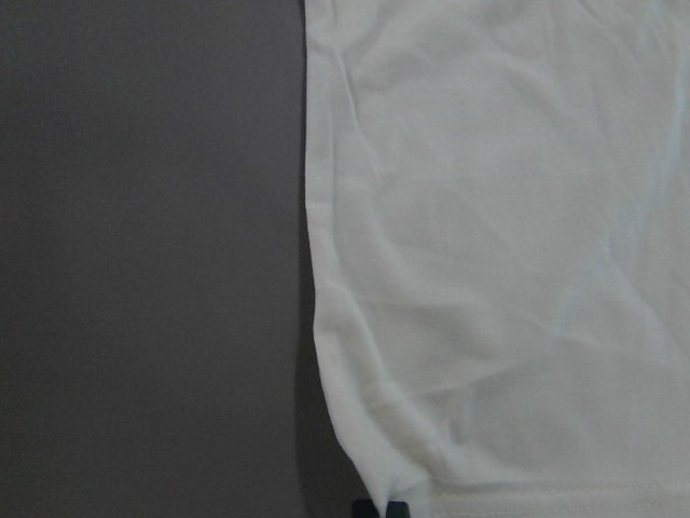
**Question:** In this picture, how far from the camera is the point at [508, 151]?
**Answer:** 19.4 centimeters

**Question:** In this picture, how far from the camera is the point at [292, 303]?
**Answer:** 17.8 centimeters

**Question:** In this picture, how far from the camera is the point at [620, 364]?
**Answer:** 19.4 centimeters

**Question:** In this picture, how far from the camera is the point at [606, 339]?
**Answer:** 19.3 centimeters

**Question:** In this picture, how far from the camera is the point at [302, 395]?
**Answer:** 17.5 centimeters

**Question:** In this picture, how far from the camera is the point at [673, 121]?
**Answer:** 20.6 centimeters

